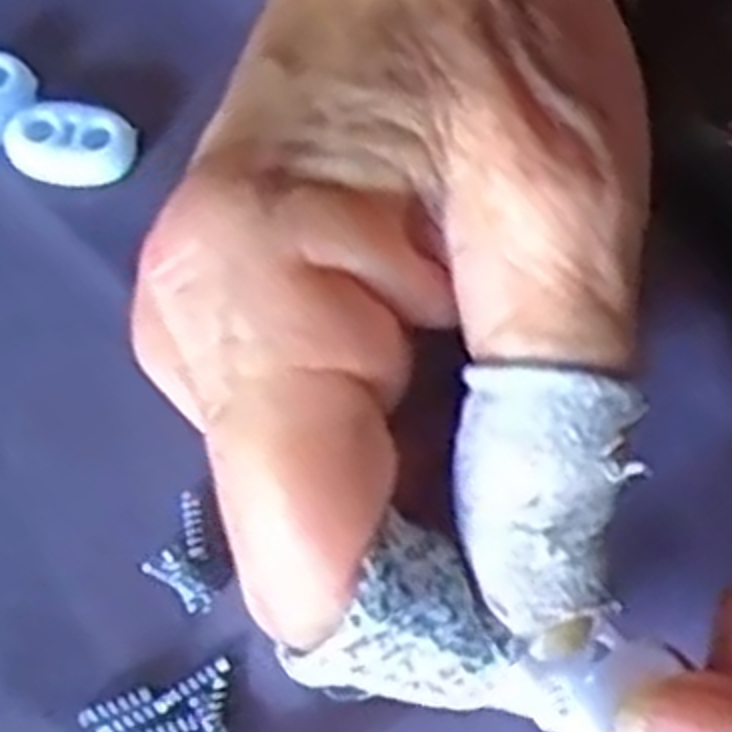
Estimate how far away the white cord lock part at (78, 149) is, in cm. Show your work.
Edge pixels: (2, 135), (138, 154)
Physical size ≈ 2.5 cm
Apparent size = √((138 - 2)² + (154 - 135)²) = 137 px
Focal length ≈ 1380 px
Distance = focal length × physical size / apparent size = 1380 × 2.5 / 137 = 25.2 cm
